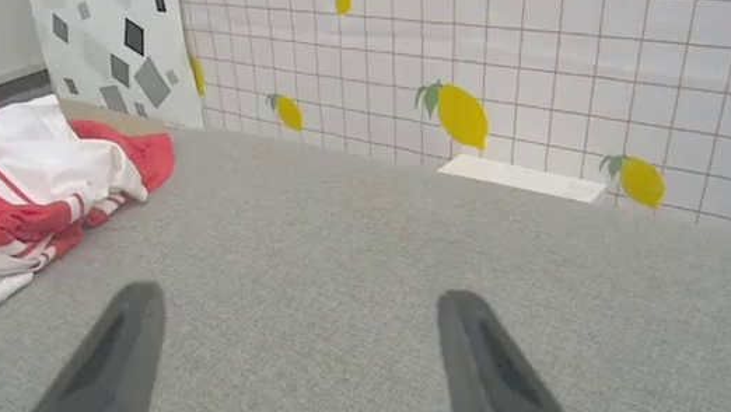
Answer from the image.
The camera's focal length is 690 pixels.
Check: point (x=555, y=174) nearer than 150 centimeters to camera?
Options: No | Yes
Yes
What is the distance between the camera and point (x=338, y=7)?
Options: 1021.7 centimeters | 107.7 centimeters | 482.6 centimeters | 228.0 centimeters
107.7 centimeters
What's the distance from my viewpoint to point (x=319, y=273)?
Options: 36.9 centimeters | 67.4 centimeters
36.9 centimeters
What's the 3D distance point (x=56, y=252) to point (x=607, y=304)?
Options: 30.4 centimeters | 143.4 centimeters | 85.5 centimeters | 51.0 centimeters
30.4 centimeters
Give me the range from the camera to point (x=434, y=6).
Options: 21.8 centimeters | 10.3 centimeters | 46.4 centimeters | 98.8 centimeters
98.8 centimeters
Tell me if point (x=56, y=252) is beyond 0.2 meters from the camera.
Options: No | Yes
Yes
